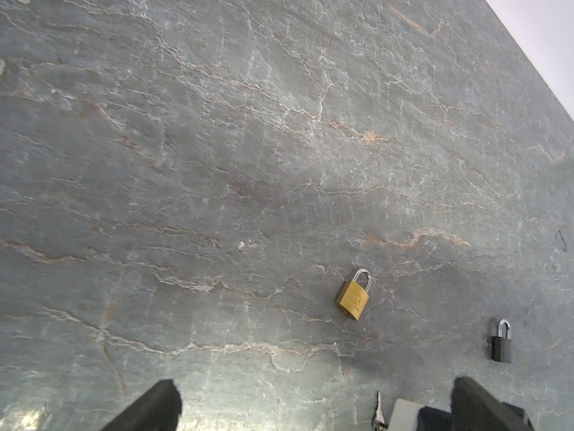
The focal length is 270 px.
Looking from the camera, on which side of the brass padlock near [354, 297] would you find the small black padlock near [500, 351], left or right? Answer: right
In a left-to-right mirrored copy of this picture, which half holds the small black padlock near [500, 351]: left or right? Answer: left
